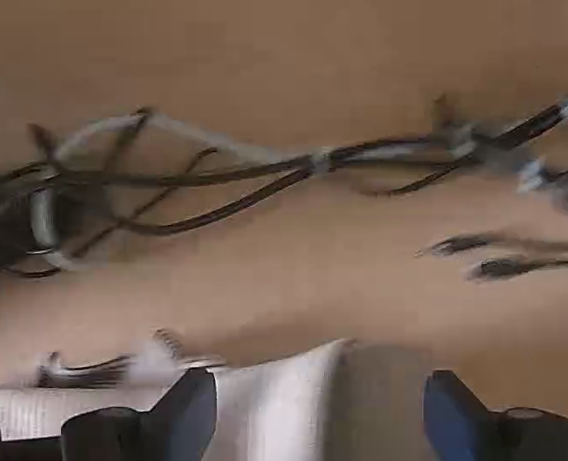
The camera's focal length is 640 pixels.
> Quick one: depth of pixel (328, 96)?
1: 167 mm 2: 252 mm 3: 378 mm 4: 111 mm
3: 378 mm
> Based on this photo, what's the distance between pixel (328, 96) and pixel (409, 226)?
1: 96 mm 2: 209 mm 3: 142 mm 4: 307 mm
1: 96 mm
> Depth to pixel (106, 302), please.
1: 112 mm 2: 202 mm 3: 659 mm 4: 365 mm
4: 365 mm
> I need to know if pixel (308, 236) is closer than 300 mm to the camera.
1: No 2: Yes
1: No
